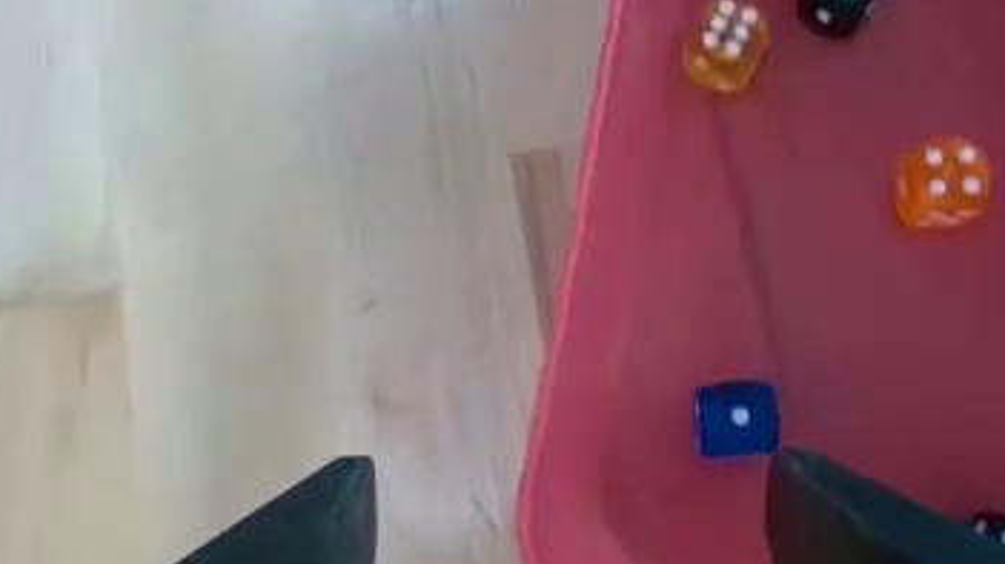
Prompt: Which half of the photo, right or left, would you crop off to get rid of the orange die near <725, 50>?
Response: right

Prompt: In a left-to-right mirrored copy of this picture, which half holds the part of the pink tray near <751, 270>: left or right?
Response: left

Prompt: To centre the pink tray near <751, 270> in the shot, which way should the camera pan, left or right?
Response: right

